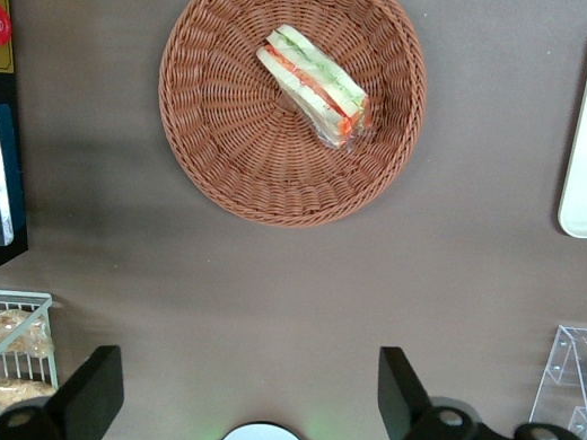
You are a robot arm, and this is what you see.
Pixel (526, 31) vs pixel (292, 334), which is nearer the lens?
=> pixel (526, 31)
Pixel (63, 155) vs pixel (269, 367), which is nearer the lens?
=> pixel (63, 155)
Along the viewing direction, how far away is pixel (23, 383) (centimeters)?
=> 65
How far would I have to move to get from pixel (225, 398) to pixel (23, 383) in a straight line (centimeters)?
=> 30
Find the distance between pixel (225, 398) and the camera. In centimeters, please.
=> 69
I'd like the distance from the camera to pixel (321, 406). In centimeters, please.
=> 69
